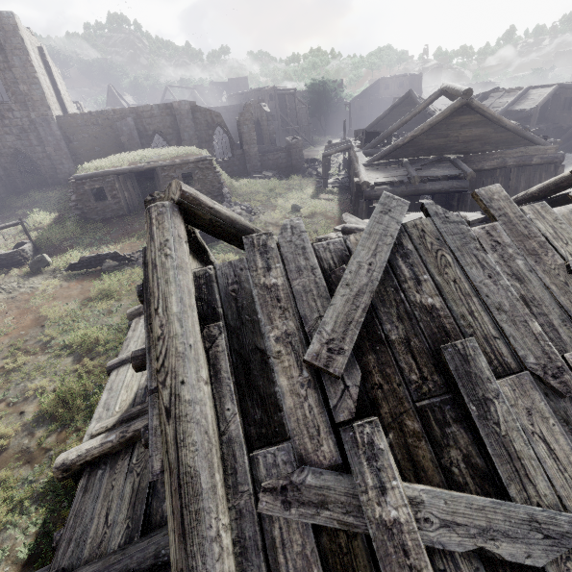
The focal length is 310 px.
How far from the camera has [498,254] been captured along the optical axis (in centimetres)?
366

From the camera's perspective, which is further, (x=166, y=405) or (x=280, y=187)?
(x=280, y=187)

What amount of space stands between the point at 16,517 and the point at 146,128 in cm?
2660

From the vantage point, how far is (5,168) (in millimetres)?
23073

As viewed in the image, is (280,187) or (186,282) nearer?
(186,282)

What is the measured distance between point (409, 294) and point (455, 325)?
1.81ft

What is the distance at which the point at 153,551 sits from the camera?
3.38 meters

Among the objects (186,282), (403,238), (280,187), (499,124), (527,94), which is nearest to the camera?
(186,282)

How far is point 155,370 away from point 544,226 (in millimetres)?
4820

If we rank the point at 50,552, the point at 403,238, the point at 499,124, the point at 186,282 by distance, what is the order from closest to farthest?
the point at 186,282 → the point at 403,238 → the point at 50,552 → the point at 499,124

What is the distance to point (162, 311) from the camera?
301 centimetres

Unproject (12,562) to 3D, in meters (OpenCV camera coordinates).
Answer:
(-5.53, 5.58, 6.25)

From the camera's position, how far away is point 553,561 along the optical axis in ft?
7.71

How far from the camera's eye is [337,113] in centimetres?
7002

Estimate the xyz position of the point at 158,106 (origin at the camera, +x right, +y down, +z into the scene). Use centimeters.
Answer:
(-1050, -1475, 2503)

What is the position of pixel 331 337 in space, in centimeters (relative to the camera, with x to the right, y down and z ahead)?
(44, 50, 300)

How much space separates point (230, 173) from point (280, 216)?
43.0ft

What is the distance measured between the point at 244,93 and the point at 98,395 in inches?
2032

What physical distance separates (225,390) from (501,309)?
9.84ft

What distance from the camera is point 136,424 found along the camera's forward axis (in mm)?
4911

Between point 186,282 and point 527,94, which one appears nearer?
point 186,282

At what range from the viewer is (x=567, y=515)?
2436 mm

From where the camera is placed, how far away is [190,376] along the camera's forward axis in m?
2.76
